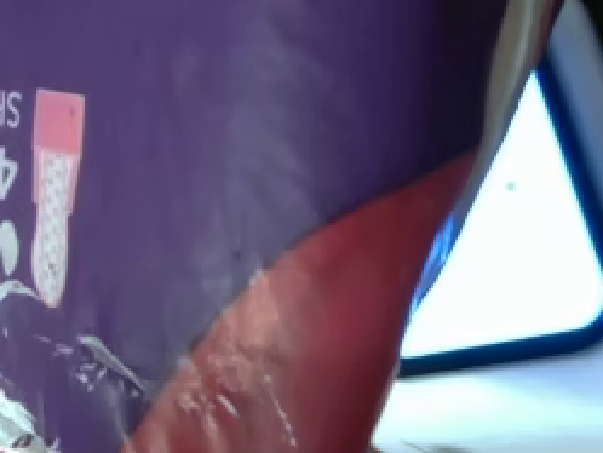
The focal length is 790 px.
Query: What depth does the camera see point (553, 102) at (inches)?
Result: about 6.4 in
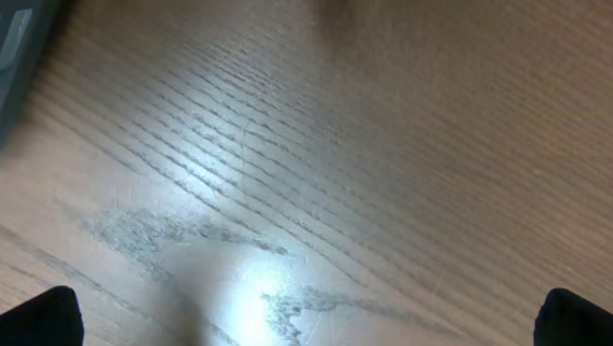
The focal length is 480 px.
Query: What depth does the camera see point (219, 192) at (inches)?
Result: about 9.7 in
